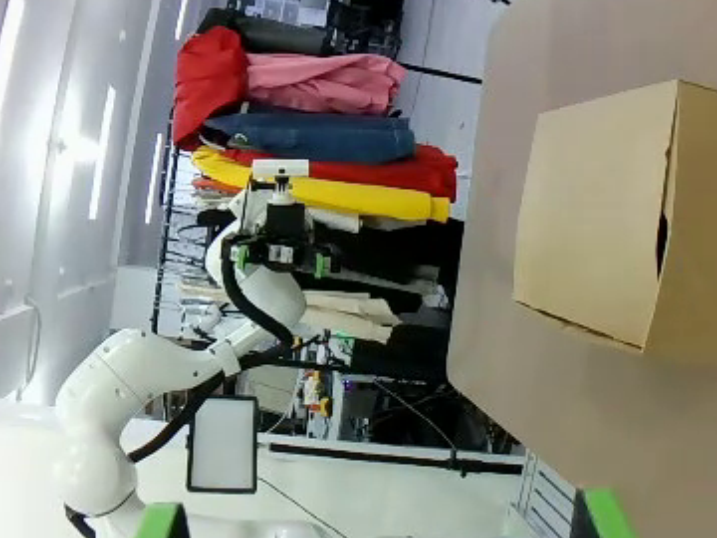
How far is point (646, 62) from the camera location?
62.6cm

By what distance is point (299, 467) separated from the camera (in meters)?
1.29

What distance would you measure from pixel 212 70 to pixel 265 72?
0.548 feet

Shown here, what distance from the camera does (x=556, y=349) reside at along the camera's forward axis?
0.77 m

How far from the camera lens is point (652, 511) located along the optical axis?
0.53 metres

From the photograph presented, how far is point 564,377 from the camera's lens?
0.74 meters

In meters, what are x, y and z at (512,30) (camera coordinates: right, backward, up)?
(0.229, -1.025, 0.358)

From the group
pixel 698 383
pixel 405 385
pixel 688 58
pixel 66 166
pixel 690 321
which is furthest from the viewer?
pixel 66 166

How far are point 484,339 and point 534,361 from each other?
0.606 ft

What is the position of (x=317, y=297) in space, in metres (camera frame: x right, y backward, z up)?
(-0.121, -2.124, -0.084)

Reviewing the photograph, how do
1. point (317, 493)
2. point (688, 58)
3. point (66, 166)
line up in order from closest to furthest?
point (688, 58), point (317, 493), point (66, 166)

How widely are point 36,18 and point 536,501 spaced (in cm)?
359.7

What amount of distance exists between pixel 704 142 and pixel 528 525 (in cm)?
78.0

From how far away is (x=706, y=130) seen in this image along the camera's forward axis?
1.408 feet

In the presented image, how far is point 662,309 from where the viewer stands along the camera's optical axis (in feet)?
1.43

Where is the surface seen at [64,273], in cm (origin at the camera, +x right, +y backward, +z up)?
(-209.2, -485.8, -2.0)

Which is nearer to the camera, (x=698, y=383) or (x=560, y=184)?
(x=698, y=383)

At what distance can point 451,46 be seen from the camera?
4.92 meters

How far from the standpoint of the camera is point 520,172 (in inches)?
36.75

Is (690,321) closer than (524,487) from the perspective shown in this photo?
Yes

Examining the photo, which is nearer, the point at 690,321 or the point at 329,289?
the point at 690,321

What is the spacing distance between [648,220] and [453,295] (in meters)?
1.79

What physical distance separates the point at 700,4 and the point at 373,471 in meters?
1.01
